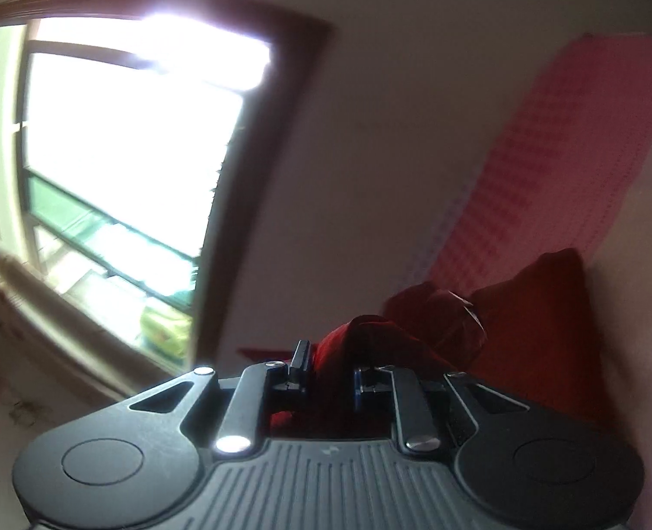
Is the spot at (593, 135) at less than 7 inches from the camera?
No.

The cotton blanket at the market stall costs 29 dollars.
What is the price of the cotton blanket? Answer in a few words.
29 dollars

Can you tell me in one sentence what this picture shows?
A tilted view past a dark gripper shows dark red fabric, a pink patterned cloth, a pale wall and a bright window with a brown frame.

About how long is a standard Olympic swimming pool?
An Olympic swimming pool is 50 metres long.

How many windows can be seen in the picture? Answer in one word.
One

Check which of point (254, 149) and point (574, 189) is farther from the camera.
Checking point (254, 149) against point (574, 189), the farther from the camera turns out to be point (254, 149).

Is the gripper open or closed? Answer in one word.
Open

